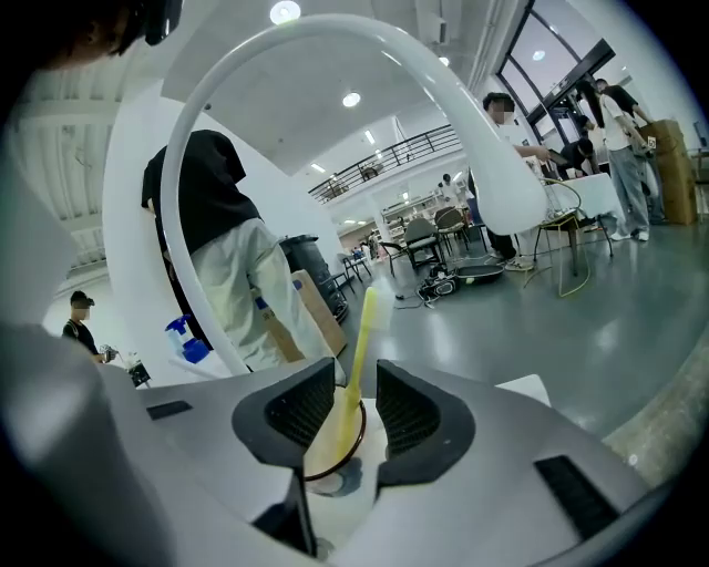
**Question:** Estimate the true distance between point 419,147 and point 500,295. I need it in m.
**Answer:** 5.531 m

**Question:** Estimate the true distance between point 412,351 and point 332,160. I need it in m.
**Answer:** 6.543 m

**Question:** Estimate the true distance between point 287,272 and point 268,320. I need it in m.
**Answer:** 0.325 m

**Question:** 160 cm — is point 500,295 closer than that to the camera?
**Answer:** yes

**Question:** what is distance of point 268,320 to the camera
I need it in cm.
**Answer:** 81.6 cm

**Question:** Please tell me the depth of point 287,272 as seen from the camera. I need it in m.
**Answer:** 0.690 m

